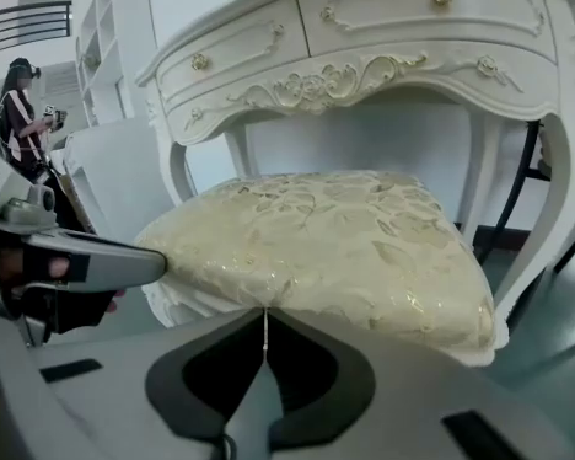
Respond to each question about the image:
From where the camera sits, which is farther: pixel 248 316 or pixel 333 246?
pixel 333 246

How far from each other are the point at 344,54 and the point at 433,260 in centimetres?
28.0

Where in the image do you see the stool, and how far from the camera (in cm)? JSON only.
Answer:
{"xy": [334, 240], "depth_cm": 12.5}

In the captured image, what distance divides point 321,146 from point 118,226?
108.4 cm

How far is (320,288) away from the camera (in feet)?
0.345

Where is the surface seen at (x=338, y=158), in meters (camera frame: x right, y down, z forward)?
(0.206, -0.280, 0.699)

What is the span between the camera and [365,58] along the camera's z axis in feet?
0.624

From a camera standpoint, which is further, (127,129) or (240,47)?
(127,129)

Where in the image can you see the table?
(359, 32)

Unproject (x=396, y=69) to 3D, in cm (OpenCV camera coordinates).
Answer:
(15.3, -20.6, 18.2)

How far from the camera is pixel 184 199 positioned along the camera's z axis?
0.528 meters

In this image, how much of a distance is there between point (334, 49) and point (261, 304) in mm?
329

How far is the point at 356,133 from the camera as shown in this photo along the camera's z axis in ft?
2.031

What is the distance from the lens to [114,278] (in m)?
0.093

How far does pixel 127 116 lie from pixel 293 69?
1.796 meters

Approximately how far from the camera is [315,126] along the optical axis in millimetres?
662

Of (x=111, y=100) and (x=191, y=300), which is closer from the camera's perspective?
(x=191, y=300)

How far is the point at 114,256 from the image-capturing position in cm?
9.2

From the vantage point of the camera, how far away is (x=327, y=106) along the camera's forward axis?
0.816 ft
